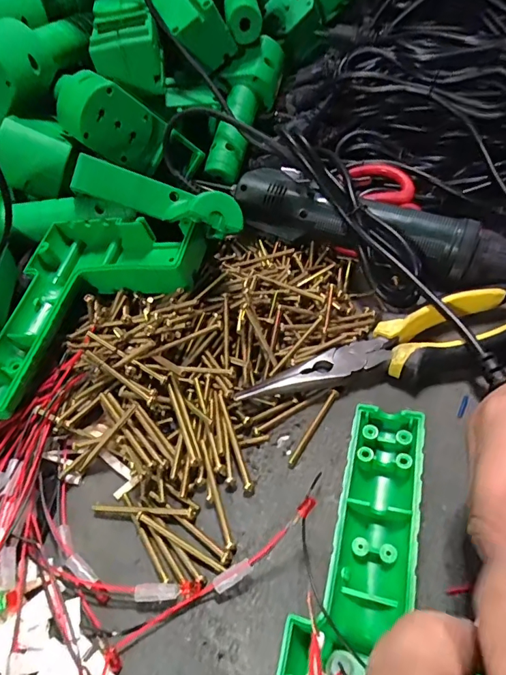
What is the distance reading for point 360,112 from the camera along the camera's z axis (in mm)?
450

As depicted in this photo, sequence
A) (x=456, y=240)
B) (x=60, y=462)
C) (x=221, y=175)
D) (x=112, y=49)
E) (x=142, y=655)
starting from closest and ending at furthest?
(x=142, y=655), (x=60, y=462), (x=456, y=240), (x=112, y=49), (x=221, y=175)

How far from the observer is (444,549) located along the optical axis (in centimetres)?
21.2

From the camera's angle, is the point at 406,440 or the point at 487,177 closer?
the point at 406,440

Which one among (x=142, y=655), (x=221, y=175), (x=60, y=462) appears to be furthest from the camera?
(x=221, y=175)

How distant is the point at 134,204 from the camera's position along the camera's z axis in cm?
34.0

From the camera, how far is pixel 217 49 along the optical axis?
0.423 meters

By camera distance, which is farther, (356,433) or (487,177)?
(487,177)

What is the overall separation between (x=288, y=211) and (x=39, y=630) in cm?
30.2

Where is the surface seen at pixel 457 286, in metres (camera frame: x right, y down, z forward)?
(0.153, -0.038, 0.342)

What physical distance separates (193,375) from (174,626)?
0.418 feet

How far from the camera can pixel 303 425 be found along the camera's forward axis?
0.856 feet

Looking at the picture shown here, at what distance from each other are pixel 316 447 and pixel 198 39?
0.375 metres

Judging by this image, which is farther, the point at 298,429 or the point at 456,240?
the point at 456,240

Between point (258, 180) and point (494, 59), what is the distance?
0.222 metres

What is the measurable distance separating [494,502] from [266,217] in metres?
0.270

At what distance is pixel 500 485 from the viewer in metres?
0.145

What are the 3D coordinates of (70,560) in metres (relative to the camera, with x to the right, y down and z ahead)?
(-0.088, 0.108, 0.221)

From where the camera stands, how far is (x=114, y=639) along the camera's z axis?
0.201 metres

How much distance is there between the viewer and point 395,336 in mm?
281

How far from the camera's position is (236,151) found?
42.8 centimetres

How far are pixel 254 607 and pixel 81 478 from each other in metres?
0.120

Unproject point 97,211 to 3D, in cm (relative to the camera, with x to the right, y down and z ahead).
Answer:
(-11.7, -9.5, 34.2)
